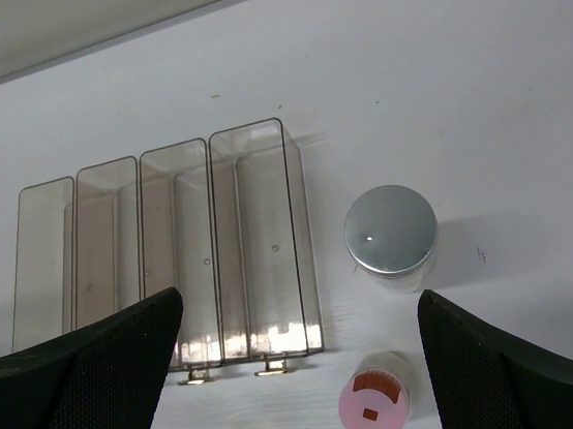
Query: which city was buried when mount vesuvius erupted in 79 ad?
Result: pompeii was buried by the eruption, along with nearby herculaneum.
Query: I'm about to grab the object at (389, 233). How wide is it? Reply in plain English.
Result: My estimate is 56 millimetres.
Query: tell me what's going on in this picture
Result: a gripper with two black fingers is over a pale surface with a row of clear plastic bins, a grey-topped jar and a pink-topped container.
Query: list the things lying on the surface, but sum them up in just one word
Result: containers
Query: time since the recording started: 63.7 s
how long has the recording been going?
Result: it's been going for 63.7 s.
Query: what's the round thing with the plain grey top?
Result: a lidded jar
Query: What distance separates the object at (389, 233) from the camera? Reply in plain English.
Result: Depth: 252 millimetres.
